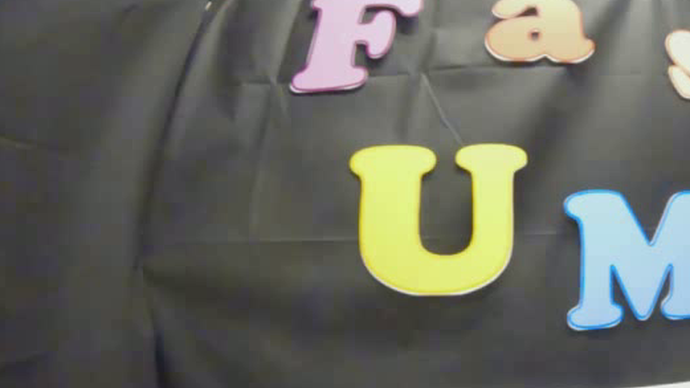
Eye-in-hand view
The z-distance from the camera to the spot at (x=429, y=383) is 69 cm.
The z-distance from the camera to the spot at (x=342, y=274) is 78 cm.
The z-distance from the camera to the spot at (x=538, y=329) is 68 cm.
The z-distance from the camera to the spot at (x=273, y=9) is 103 cm.
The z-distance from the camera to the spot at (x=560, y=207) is 74 cm.
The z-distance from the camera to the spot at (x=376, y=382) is 71 cm.
